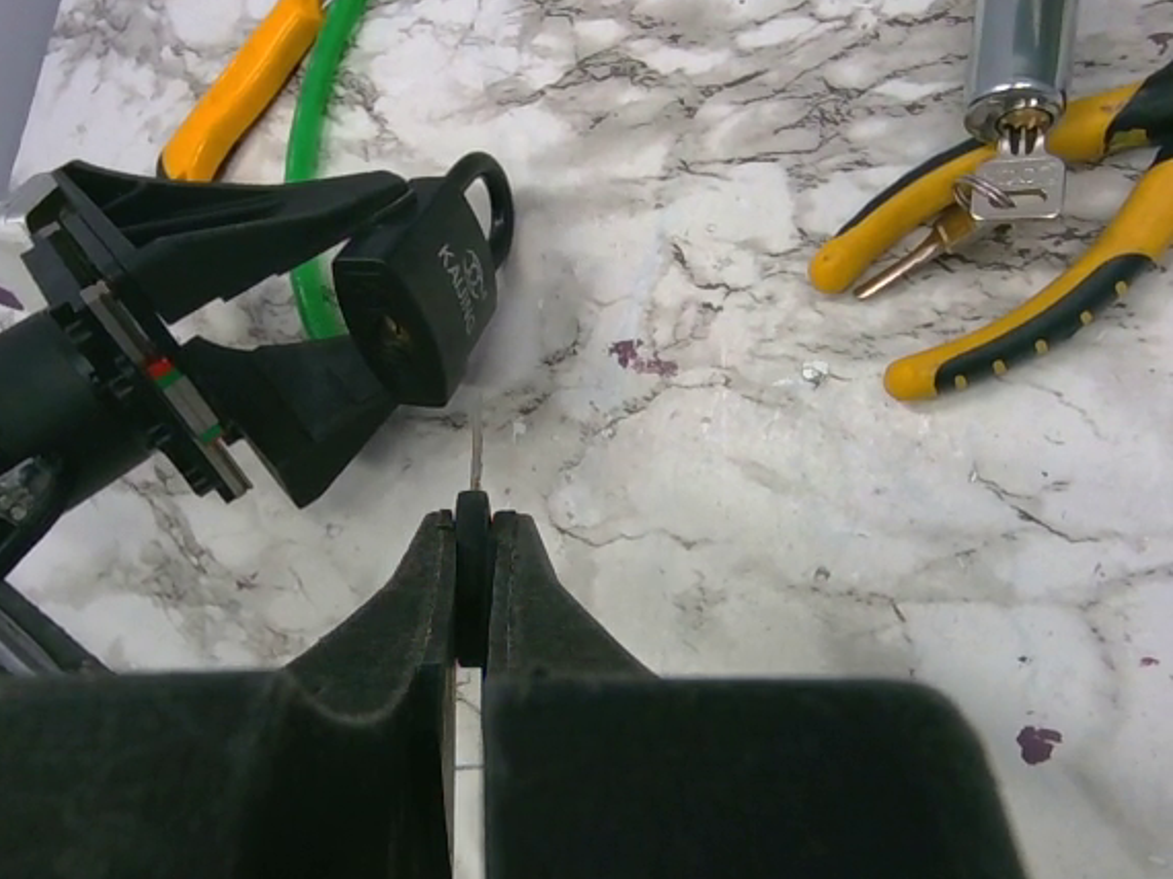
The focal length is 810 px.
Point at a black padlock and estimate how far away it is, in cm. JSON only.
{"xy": [418, 280], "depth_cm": 22.6}
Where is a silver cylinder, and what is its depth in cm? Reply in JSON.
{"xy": [1019, 70], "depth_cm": 17.8}
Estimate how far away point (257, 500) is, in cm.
35.5
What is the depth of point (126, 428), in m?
0.24
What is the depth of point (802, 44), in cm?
24.4
